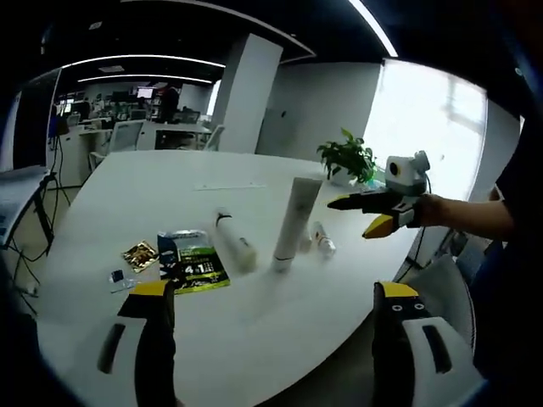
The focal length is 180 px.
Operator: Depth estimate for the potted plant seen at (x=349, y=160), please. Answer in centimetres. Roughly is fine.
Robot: 99 cm.
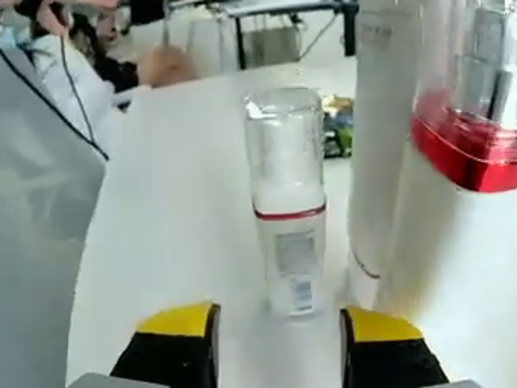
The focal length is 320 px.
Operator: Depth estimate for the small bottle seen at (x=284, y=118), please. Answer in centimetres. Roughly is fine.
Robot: 10 cm.
